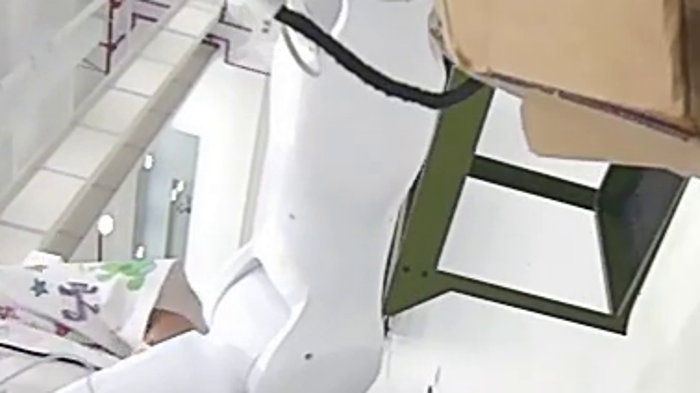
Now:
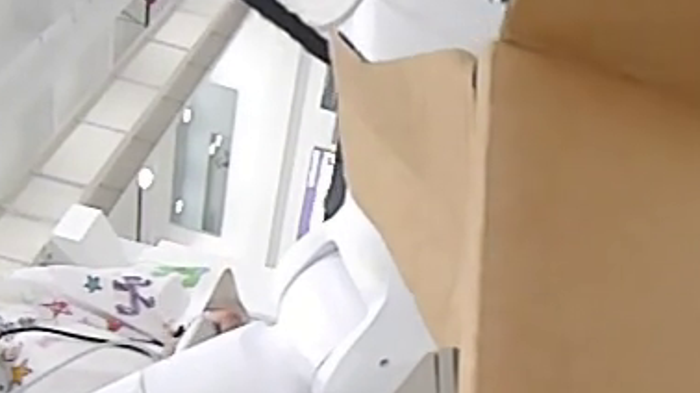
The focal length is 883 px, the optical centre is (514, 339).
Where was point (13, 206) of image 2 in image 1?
out of view
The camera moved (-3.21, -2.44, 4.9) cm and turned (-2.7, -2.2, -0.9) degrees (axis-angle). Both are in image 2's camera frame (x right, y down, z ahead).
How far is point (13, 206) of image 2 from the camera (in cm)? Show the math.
Match in image 1: out of view, so can't triangulate
Depth: about 598.9 cm
